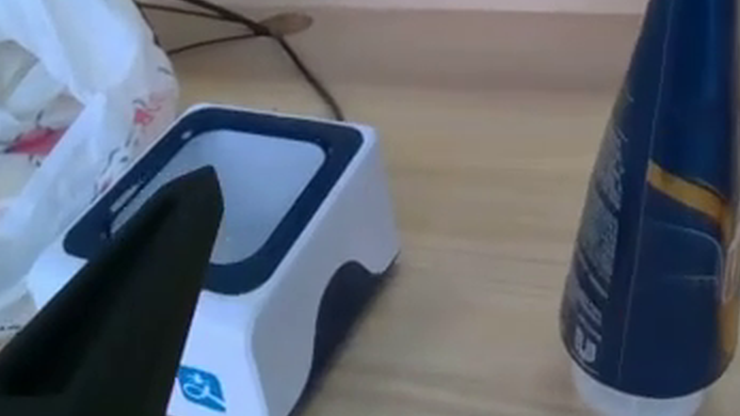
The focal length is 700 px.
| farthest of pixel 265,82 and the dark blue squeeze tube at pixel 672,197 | Pixel 265,82. |
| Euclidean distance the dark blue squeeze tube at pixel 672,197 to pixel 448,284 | 155 mm. |
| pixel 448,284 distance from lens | 301 mm. |
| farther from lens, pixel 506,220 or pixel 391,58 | Pixel 391,58. |
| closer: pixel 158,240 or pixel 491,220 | Pixel 158,240. |
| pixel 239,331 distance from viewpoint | 222 mm. |
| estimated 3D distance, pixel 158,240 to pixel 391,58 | 407 mm. |
